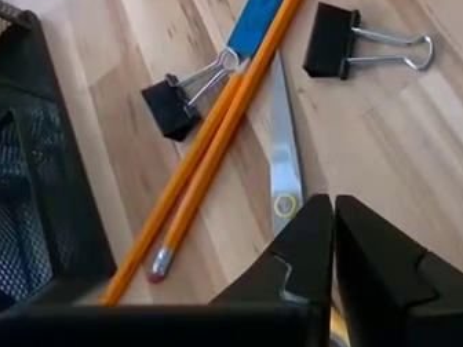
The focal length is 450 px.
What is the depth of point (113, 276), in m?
0.233
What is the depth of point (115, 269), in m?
0.234
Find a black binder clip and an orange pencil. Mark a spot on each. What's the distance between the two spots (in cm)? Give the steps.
Black binder clip: pixel (338, 28), depth: about 20.2 cm
Orange pencil: pixel (200, 183), depth: about 21.8 cm
Difference in the image plane: about 9.8 cm
Depth difference = 21.8 - 20.2 = 1.6 cm
Total distance = sqrt(difference in the image plane^2 + depth difference^2) = sqrt(9.8^2 + 1.6^2) = 9.9 cm
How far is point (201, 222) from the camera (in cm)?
21.7
